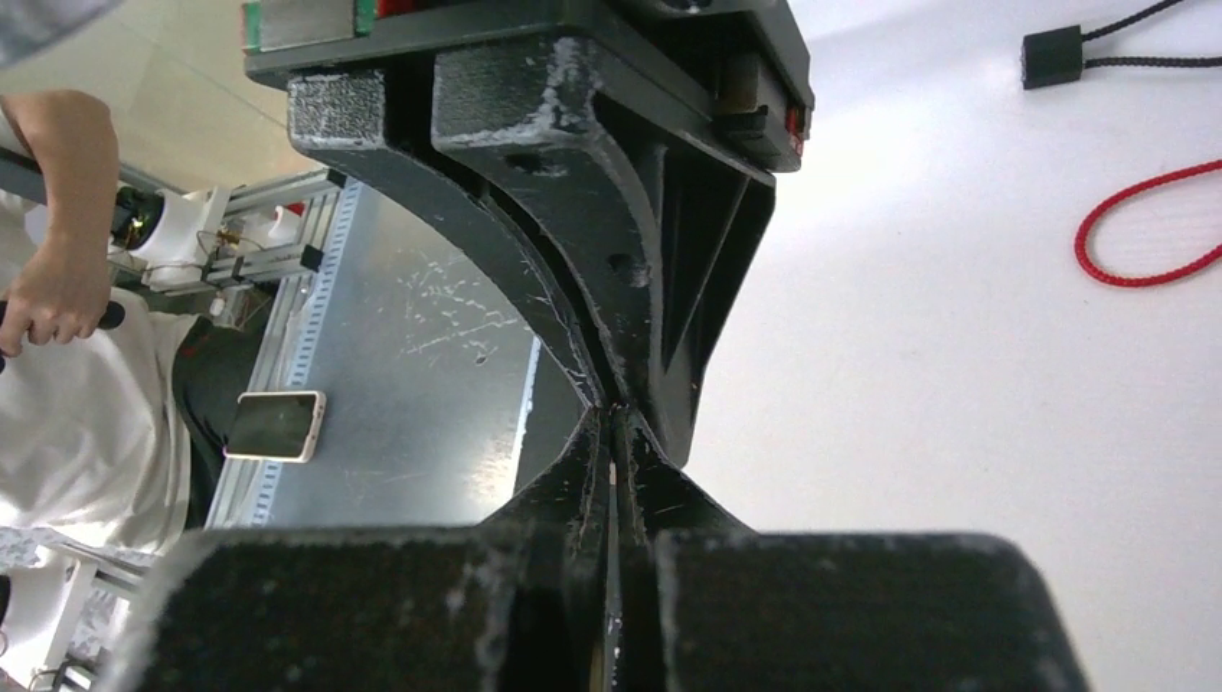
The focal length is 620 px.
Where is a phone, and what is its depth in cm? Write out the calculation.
Location: (277, 421)
Edges: (273, 461), (277, 392)
Span in the image = sqrt((277 - 273)^2 + (461 - 392)^2) = 69 px
Real span ≈ 8.2 cm
Depth = focal length * real span / span in the image = 620 * 8.2 / 69 = 73.7 cm
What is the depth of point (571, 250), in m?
0.11
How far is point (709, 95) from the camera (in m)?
0.11
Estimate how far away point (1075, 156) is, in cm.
38.6
